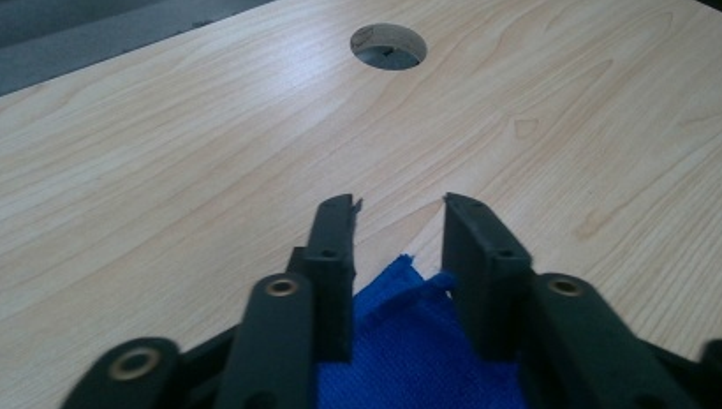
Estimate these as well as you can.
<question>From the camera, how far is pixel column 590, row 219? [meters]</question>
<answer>Looks like 0.179 meters.</answer>
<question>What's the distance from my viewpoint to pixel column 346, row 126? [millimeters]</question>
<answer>About 202 millimeters from the camera.</answer>
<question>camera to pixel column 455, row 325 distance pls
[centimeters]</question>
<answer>13.0 centimeters.</answer>
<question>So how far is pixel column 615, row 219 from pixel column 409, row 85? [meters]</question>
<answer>Roughly 0.128 meters.</answer>
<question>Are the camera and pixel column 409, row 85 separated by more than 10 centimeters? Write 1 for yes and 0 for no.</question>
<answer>1</answer>
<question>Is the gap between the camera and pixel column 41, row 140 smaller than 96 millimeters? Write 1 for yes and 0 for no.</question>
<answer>0</answer>
